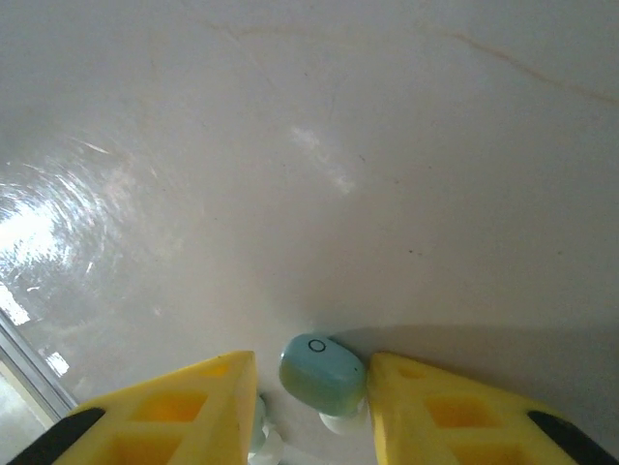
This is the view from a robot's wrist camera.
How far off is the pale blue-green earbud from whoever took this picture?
around 8.6 centimeters
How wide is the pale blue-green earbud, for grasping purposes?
around 1.6 centimeters
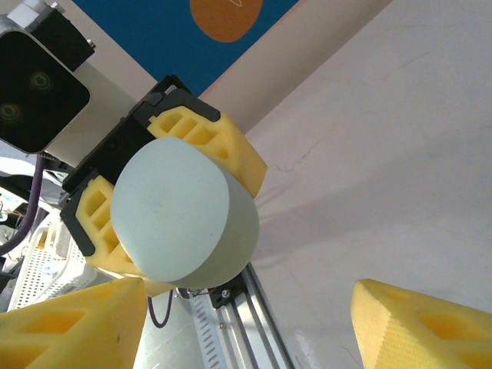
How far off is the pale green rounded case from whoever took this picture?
around 9.2 centimeters
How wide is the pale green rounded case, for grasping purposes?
around 5.5 centimeters
